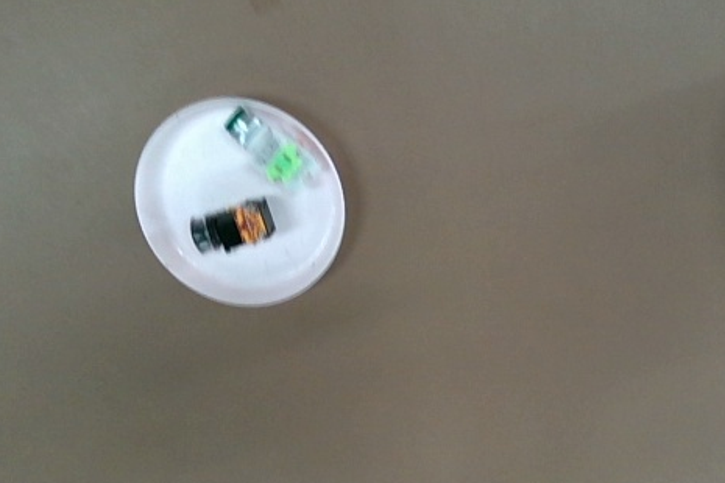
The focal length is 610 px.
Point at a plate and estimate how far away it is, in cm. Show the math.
Position in the image: (195, 172)
Opposite edges: (162, 124), (317, 279)
Apparent span = sqrt((317 - 162)^2 + (279 - 124)^2) = 219 px
Physical span: about 18.8 cm
Depth = focal length * physical span / apparent span = 610 * 18.8 / 219 = 52.4 cm
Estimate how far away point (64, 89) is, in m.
0.513
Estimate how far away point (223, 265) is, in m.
0.566
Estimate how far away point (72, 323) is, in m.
0.594
